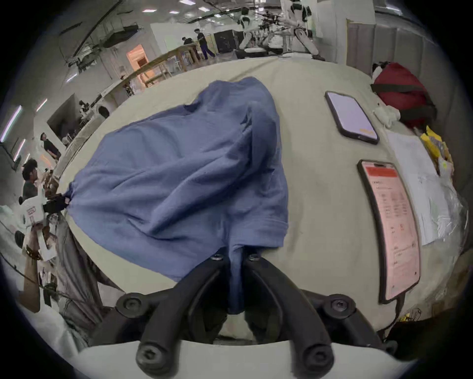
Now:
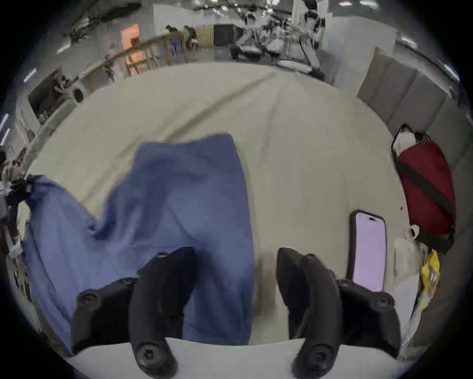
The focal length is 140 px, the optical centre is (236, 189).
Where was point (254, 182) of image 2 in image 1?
[272, 88]
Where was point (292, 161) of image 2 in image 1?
[290, 83]
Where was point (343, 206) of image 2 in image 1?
[321, 92]
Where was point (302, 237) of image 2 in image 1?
[299, 96]
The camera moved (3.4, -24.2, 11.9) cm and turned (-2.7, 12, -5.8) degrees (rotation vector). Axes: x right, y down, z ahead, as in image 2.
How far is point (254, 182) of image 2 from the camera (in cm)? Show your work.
Match in image 1: (272, 88)
Lens distortion: too large to triangulate
Depth by eye ~ 15.6 cm
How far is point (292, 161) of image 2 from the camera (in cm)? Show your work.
Match in image 1: (290, 83)
Lens distortion: too large to triangulate
Depth by eye ~ 17.5 cm
